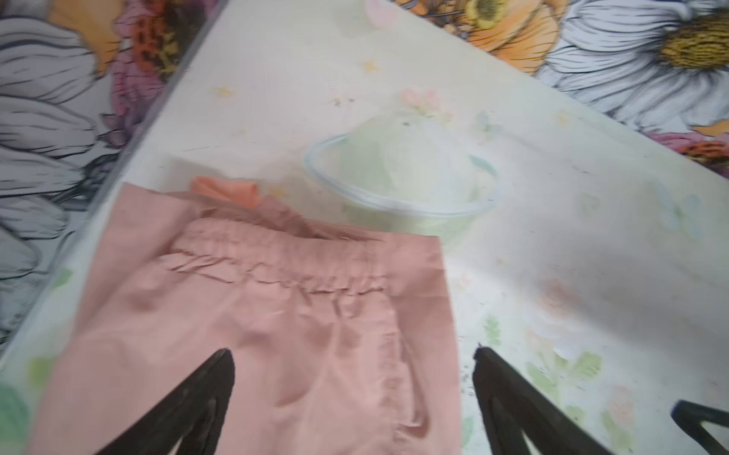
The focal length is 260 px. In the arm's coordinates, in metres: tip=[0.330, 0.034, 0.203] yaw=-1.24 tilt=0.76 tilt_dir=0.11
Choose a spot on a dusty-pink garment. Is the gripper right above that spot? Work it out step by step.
Dusty-pink garment: at (325, 304)
Going straight down, the gripper lands at: (326, 331)
Error right in the picture ≈ -0.001 m
Error up in the picture ≈ 0.018 m
Picture right, in the arm's axes = (cos(yaw), sin(yaw)) = (cos(-1.24), sin(-1.24)) = (0.325, -0.946)
Picture up, in the arm's axes = (-sin(yaw), cos(yaw)) = (0.946, 0.325)
Move = error right * picture right + error up * picture up = -0.001 * (0.325, -0.946) + 0.018 * (0.946, 0.325) = (0.017, 0.007) m
Goal = tip + move = (0.330, 0.034) + (0.017, 0.007) = (0.347, 0.041) m
Distance to move = sqrt(0.017^2 + 0.007^2) = 0.018 m
Lined up (within 0.02 m)? 0.018 < 0.02, so yes
